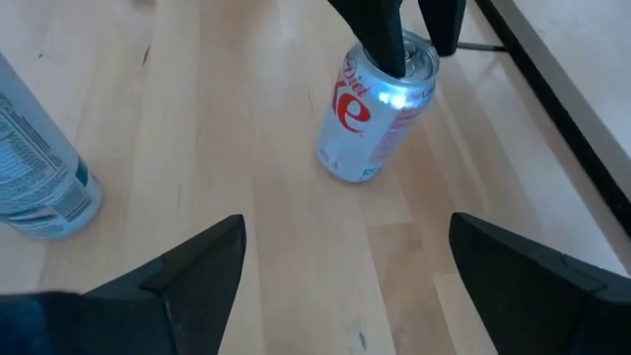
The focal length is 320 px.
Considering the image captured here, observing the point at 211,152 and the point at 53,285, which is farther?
the point at 211,152

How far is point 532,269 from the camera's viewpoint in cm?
7.1

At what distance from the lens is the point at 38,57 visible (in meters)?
0.30

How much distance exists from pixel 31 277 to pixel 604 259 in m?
0.48

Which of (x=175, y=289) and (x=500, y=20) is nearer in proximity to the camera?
(x=175, y=289)

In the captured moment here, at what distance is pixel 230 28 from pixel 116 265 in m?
0.28

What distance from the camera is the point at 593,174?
0.36m

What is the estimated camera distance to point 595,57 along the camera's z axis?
491mm

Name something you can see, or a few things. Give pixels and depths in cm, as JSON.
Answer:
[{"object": "silver Diet Coke can", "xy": [376, 108], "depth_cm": 21.1}]

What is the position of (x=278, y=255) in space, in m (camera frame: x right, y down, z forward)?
(-0.030, 0.060, 0.248)

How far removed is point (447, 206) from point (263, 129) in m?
0.19

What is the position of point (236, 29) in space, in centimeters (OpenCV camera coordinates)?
(-9.5, -17.6, 37.5)

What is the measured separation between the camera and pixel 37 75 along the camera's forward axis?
0.29m

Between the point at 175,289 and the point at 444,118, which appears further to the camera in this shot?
the point at 444,118

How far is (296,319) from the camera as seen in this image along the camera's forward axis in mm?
227

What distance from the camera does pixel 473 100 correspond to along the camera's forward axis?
0.40 m

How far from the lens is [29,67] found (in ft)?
0.95

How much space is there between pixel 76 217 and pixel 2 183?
6.1cm
